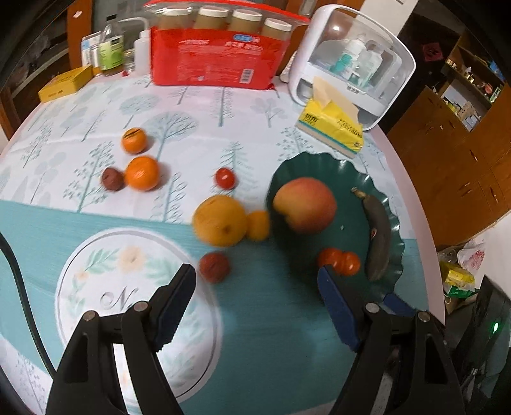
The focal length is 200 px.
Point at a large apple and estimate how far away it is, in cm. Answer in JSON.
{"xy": [307, 203], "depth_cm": 19.0}
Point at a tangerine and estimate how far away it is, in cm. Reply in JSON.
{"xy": [142, 170], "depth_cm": 19.2}
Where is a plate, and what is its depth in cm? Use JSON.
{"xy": [348, 231], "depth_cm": 26.0}
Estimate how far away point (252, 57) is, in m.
0.306
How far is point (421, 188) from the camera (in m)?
1.268
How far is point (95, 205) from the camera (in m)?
0.189
